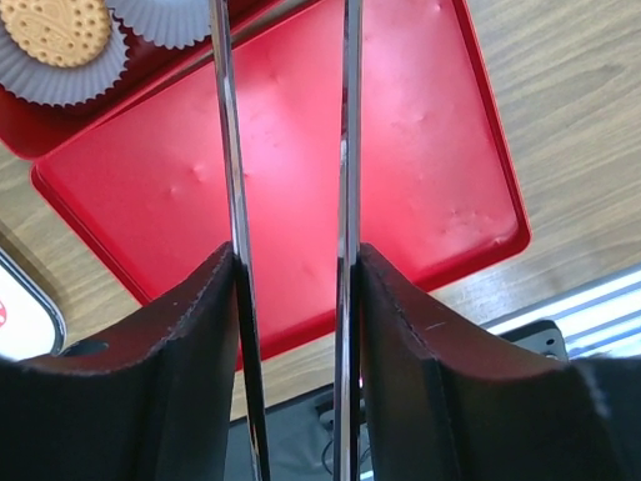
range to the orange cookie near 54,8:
9 inches
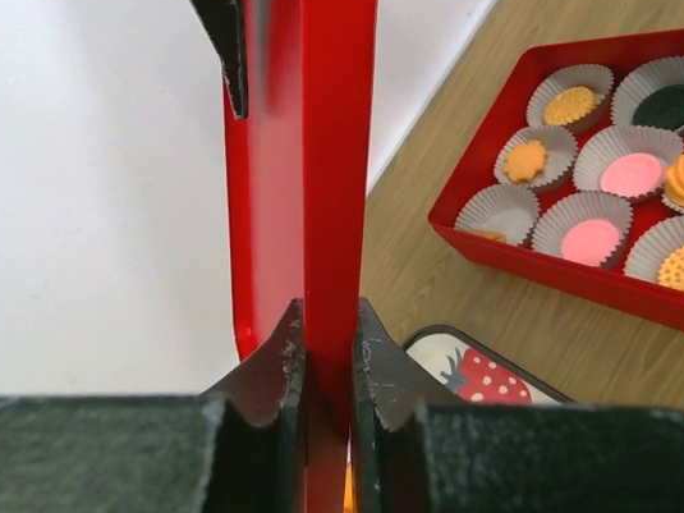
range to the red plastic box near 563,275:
14 inches
